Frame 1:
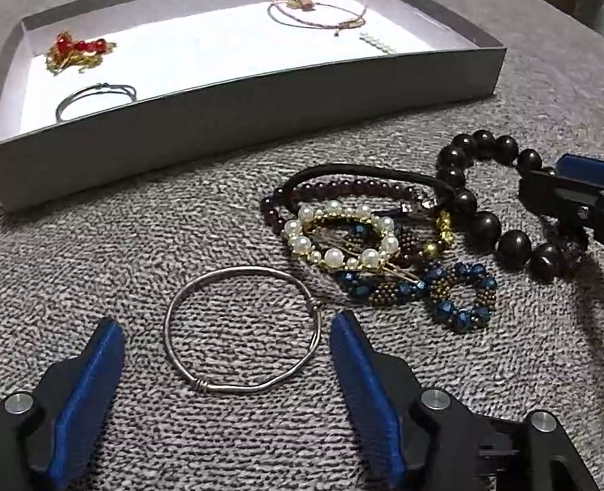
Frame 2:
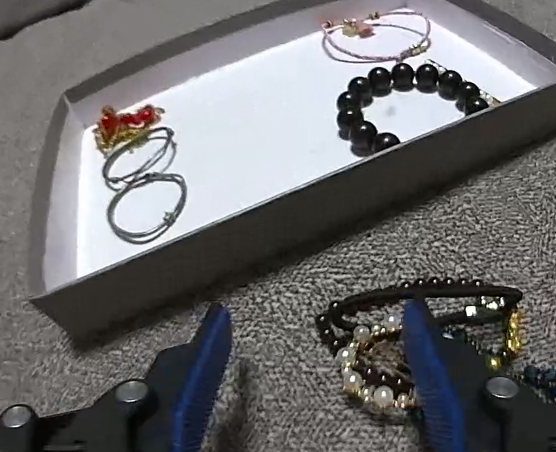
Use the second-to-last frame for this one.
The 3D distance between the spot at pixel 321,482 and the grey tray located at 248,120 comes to 5 inches.
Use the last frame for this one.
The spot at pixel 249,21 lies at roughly 11 inches from the camera.
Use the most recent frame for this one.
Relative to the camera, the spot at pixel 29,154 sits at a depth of 11 inches.
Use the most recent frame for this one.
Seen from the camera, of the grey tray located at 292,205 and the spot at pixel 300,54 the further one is the spot at pixel 300,54.
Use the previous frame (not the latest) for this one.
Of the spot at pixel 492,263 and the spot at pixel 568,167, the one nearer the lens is the spot at pixel 492,263.
